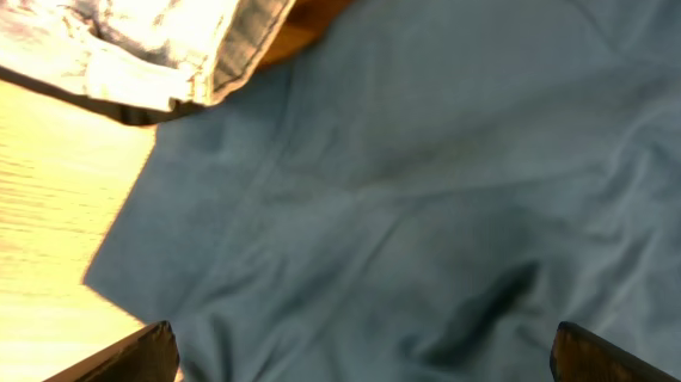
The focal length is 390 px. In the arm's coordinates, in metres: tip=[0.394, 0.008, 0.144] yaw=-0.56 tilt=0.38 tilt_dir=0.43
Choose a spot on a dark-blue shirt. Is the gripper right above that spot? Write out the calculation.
Dark-blue shirt: pixel (464, 203)
Going straight down, the gripper lands at: (312, 222)
Error right in the picture ≈ 0.104 m
Error up in the picture ≈ 0.010 m
Picture right, in the arm's axes = (cos(yaw), sin(yaw)) = (cos(-0.56), sin(-0.56)) = (0.847, -0.531)
Picture up, in the arm's axes = (-sin(yaw), cos(yaw)) = (0.531, 0.847)
Move = error right × picture right + error up × picture up = 0.104 × (0.847, -0.531) + 0.010 × (0.531, 0.847) = (0.093, -0.047) m
Target = tip + move = (0.394, 0.008) + (0.093, -0.047) = (0.487, -0.039) m
Distance to move = √(0.093² + (-0.047)²) = 0.104 m
Lined up (within 0.02 m)? 0.104 ≥ 0.02, so no
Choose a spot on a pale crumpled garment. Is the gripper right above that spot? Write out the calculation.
Pale crumpled garment: pixel (141, 36)
Going straight down, the gripper lands at: (312, 222)
Error right in the picture ≈ -0.065 m
Error up in the picture ≈ 0.082 m
Picture right, in the arm's axes = (cos(yaw), sin(yaw)) = (cos(-0.56), sin(-0.56)) = (0.847, -0.531)
Picture up, in the arm's axes = (-sin(yaw), cos(yaw)) = (0.531, 0.847)
Move = error right × picture right + error up × picture up = -0.065 × (0.847, -0.531) + 0.082 × (0.531, 0.847) = (-0.012, 0.104) m
Target = tip + move = (0.394, 0.008) + (-0.012, 0.104) = (0.382, 0.112) m
Distance to move = √((-0.012)² + 0.104²) = 0.105 m
Lined up (within 0.02 m)? 0.105 ≥ 0.02, so no
